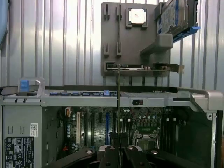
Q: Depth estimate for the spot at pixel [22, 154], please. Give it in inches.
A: I'd say 9.6 in.
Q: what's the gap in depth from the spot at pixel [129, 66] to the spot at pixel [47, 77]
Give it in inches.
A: 2.5 in farther.
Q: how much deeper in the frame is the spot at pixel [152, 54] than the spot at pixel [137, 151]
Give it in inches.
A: The spot at pixel [152, 54] is farther by 12.4 in.
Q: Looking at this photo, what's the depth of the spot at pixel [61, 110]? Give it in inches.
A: The spot at pixel [61, 110] sits about 13.8 in away.
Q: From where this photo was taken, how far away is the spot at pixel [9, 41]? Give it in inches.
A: Somewhere near 15.4 in.
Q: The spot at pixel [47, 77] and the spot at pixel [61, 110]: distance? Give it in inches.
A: approx 4.6 in
